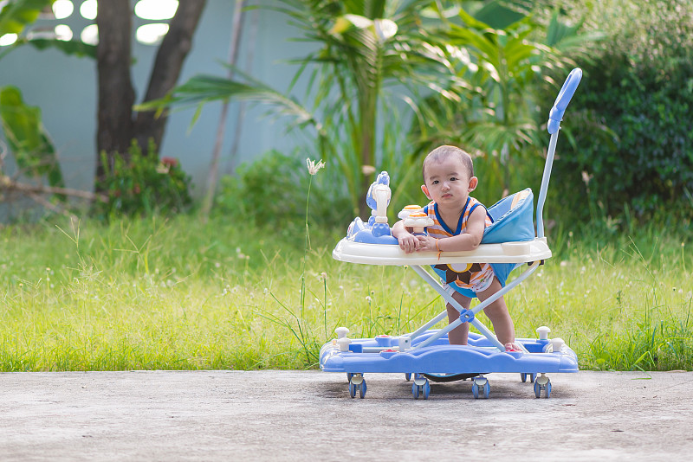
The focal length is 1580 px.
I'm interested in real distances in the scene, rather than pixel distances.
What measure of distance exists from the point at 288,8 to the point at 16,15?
15.1ft

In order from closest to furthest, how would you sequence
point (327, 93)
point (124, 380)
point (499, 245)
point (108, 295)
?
point (499, 245) < point (124, 380) < point (108, 295) < point (327, 93)

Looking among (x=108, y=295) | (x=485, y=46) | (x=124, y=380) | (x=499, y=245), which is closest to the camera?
(x=499, y=245)

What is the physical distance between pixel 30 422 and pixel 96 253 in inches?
177

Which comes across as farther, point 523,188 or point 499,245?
point 523,188

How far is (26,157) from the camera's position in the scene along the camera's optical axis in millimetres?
16547

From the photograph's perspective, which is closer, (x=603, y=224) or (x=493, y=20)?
(x=603, y=224)

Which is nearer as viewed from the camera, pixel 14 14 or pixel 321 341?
pixel 321 341

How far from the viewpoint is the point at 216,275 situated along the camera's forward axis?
9.35 metres

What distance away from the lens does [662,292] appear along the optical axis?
26.9 ft

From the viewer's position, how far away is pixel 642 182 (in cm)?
1351

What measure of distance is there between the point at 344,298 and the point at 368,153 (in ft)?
17.2

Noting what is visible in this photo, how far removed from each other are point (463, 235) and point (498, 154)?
7.40 m

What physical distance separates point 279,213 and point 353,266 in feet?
18.4

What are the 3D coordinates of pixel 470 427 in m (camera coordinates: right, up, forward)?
(0.40, -0.63, 5.07)

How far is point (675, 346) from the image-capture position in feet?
23.1

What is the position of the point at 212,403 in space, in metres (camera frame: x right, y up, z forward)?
(-0.49, -0.64, 5.83)

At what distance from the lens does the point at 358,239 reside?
5.95 metres

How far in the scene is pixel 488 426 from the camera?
5.09 metres

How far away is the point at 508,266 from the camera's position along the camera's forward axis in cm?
617

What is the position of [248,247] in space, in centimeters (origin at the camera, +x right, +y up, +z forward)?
(-80, -13, 1293)

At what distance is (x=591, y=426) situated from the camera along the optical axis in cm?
512

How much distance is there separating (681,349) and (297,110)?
24.0 ft
